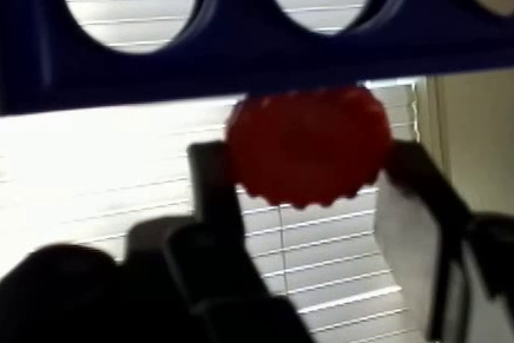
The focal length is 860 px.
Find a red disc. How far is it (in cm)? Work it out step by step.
Pixel: (309, 146)
Endpoints: (228, 158), (392, 139)
Size in the image = √((392 − 228)² + (158 − 139)²) = 165 px
Real size ≈ 3.1 cm
Distance from the camera = focal length × real size ÷ size in the image = 860 × 3.1 ÷ 165 = 16.2 cm
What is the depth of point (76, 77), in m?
0.15
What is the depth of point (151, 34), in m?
0.79
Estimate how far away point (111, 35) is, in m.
0.77
